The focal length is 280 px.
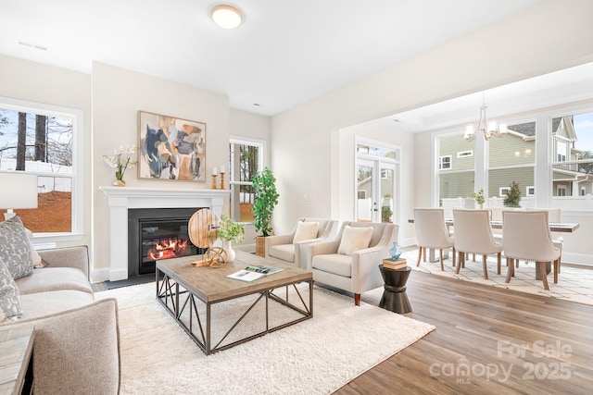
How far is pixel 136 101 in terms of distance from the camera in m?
4.16

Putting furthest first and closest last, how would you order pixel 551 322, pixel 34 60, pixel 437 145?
pixel 437 145 → pixel 34 60 → pixel 551 322

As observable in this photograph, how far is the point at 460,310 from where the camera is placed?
2.82 m

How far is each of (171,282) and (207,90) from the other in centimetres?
316

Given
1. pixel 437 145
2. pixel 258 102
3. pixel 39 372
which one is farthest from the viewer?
pixel 437 145

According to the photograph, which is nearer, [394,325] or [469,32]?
[394,325]

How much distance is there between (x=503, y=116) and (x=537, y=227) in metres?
3.10

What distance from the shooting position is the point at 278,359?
193 cm

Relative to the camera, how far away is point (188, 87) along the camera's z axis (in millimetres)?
4656

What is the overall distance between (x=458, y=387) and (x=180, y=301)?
263 cm

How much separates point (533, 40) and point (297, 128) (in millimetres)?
3663

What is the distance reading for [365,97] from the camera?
4.29m

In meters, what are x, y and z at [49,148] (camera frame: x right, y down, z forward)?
(-3.51, -0.70, 4.02)

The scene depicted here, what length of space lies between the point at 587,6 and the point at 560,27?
20 centimetres

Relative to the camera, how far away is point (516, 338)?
2.25m

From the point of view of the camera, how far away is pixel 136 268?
4102 mm

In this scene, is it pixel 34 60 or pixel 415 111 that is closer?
pixel 34 60

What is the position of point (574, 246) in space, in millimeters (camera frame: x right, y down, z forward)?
(4706, 833, 4797)

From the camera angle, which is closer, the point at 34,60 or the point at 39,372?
the point at 39,372

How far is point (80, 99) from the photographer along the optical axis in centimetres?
415

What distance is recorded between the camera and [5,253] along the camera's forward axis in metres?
2.05

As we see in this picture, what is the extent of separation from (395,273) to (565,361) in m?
1.26

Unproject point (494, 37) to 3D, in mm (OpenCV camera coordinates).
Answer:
(2083, -1688, 2979)
